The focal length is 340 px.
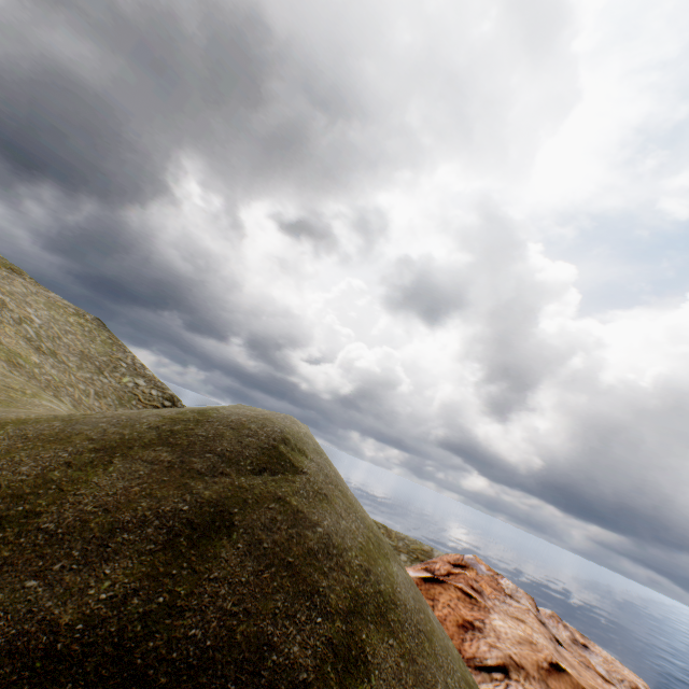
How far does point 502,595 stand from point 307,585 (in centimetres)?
2091

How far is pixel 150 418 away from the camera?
9195mm

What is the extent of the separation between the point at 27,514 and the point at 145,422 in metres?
3.37

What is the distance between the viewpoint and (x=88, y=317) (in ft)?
128

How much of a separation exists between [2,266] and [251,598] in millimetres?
55233

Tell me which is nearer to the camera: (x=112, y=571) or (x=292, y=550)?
(x=112, y=571)

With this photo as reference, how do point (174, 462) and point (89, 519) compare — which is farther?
point (174, 462)

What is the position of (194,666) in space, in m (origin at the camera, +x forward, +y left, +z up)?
(4.43, 1.93, -4.15)

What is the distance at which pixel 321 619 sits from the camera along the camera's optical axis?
5.58 metres

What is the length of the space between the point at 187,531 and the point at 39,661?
2.22 meters

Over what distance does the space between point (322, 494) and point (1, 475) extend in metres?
6.20

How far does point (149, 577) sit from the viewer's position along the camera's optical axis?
5191 millimetres

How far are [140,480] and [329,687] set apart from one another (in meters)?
4.81

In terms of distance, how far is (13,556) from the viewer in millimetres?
5008

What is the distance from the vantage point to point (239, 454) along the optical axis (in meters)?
8.22

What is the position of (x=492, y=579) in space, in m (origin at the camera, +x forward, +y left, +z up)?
(22.45, -9.65, -15.33)

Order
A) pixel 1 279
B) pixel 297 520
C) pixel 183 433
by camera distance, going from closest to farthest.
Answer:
pixel 297 520, pixel 183 433, pixel 1 279

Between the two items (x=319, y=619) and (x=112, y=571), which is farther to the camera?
(x=319, y=619)

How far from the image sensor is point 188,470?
7.34 meters

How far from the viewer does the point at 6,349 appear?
20516 mm

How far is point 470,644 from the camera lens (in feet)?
42.9

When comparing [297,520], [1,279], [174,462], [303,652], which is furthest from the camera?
[1,279]

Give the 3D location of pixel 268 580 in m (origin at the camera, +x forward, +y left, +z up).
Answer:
(5.72, 1.26, -3.93)
